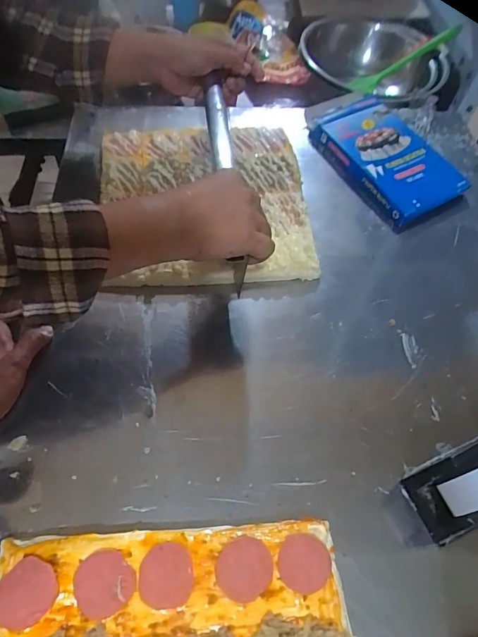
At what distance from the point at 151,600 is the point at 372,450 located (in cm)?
22.7

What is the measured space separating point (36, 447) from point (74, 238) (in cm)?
19.7

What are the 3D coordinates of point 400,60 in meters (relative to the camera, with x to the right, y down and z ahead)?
(0.298, -0.475, 0.798)

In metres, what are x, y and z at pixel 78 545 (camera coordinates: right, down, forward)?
(-0.121, 0.171, 0.327)

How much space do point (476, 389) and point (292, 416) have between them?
0.644 feet

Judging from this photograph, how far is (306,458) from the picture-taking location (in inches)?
15.78

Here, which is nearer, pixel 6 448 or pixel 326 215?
pixel 6 448

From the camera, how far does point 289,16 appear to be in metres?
1.113

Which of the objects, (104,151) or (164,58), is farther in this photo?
(104,151)

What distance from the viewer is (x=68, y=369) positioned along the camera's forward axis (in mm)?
426

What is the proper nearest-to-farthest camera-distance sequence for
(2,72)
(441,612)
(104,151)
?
(441,612)
(2,72)
(104,151)

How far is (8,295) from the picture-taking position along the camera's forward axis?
0.298 meters

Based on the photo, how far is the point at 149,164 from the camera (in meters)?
0.554

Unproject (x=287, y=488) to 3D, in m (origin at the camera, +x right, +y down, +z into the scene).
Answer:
(0.043, 0.151, 0.384)

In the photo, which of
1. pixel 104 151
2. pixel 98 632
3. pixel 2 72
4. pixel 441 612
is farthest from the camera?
pixel 104 151

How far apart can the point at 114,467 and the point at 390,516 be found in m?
0.246

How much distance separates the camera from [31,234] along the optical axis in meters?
0.294

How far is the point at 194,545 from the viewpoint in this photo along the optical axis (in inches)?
13.23

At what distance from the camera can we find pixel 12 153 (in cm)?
72.4

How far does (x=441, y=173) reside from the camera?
0.587 meters

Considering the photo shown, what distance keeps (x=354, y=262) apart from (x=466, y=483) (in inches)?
11.15

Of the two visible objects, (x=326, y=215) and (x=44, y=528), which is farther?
(x=326, y=215)

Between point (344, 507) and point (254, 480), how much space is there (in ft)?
0.268
